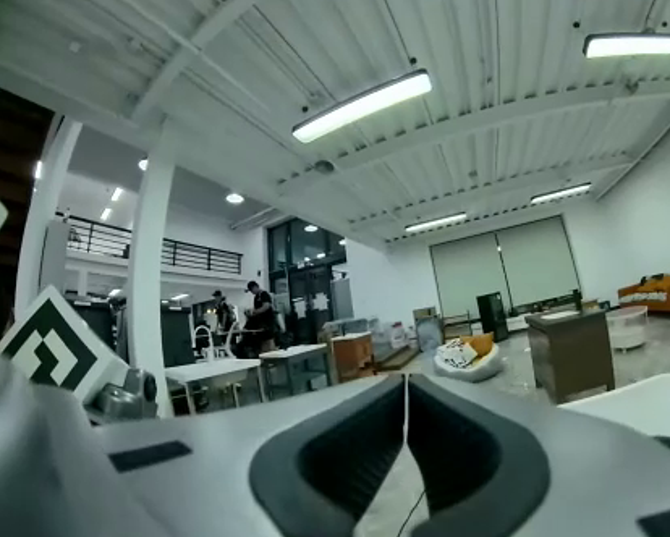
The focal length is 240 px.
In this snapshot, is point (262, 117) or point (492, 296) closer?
point (262, 117)

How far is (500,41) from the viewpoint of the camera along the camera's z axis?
1.16m

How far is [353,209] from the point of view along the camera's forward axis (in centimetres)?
428.8

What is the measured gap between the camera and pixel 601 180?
8.945 ft

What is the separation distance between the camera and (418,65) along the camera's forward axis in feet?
5.07

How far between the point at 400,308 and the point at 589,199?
199.99 inches

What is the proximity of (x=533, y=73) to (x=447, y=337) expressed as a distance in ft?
17.15

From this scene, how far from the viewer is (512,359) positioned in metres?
2.81

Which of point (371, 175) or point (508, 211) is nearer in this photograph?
point (371, 175)

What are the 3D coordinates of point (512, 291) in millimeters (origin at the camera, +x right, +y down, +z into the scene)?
(3859, 586, 4457)

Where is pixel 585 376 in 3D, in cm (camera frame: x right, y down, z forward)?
(164.8, 80.9, 104.8)

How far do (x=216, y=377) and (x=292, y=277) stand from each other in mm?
5405

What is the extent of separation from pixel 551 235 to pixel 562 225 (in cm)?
37.6

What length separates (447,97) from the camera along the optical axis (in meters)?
1.84

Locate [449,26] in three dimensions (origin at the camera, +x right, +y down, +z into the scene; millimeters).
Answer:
(692, -1764, 1162)

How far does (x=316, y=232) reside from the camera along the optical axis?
700.8 cm

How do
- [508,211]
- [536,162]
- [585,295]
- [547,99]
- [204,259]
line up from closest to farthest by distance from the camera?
[547,99] → [536,162] → [585,295] → [508,211] → [204,259]

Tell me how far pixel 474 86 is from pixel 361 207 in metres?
2.79

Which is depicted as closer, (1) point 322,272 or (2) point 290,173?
(2) point 290,173

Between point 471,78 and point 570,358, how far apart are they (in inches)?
97.24

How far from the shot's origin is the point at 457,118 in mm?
2045

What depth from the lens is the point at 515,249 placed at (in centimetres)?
444.8

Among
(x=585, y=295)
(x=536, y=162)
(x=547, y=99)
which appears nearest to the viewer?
(x=547, y=99)
